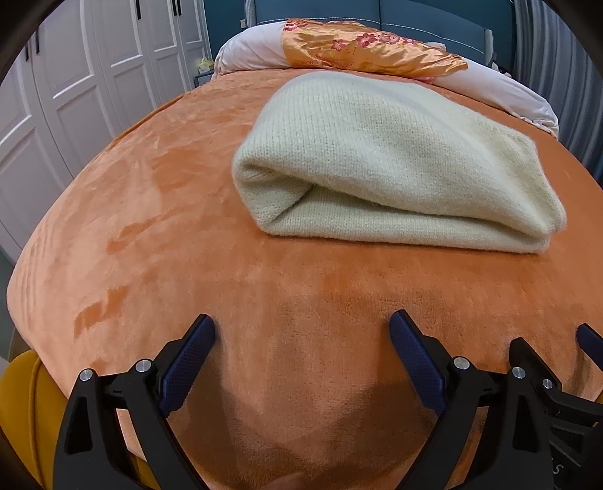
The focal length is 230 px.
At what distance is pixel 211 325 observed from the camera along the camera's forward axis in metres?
0.10

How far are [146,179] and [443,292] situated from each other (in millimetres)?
293

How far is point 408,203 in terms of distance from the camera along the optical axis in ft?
0.39

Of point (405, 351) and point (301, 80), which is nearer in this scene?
point (405, 351)

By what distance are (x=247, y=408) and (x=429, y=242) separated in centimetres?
13.6

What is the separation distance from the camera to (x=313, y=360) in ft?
0.32

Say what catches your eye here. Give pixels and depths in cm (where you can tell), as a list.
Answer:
- orange flowered cover (369,49)
- orange bedspread (151,226): 15.7 cm
- cream knitted garment (396,166): 11.0 cm

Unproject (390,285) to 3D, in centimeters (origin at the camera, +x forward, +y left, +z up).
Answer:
(12.1, -4.8, -1.8)

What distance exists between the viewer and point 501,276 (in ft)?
0.39

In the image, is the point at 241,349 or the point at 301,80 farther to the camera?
the point at 301,80

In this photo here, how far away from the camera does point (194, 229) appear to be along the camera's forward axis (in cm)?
15.2

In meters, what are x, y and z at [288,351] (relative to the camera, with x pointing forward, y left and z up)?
(0.101, 0.007, -0.045)

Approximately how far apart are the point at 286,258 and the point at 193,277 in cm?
5.7

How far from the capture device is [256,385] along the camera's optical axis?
0.299 ft

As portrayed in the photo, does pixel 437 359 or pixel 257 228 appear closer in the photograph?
pixel 437 359

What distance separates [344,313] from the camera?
0.367 feet

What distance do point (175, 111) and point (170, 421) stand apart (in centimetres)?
56.8

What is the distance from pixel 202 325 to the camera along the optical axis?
0.10 metres
